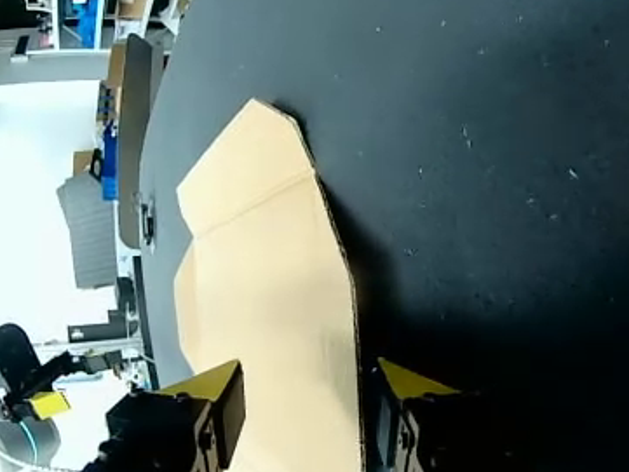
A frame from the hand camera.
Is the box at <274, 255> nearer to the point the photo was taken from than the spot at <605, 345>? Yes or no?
no
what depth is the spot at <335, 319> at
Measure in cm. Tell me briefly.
Looking through the camera, the spot at <335, 319> is about 12.1 cm away.
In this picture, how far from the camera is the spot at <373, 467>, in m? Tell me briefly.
Looking through the camera, the spot at <373, 467> is about 0.110 m away.
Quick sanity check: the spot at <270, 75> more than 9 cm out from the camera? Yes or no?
yes
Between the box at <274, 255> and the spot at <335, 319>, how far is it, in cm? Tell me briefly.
The 3D distance between the spot at <335, 319> and the box at <274, 255> comes to 5.1 cm.
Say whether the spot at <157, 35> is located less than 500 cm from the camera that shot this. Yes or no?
yes
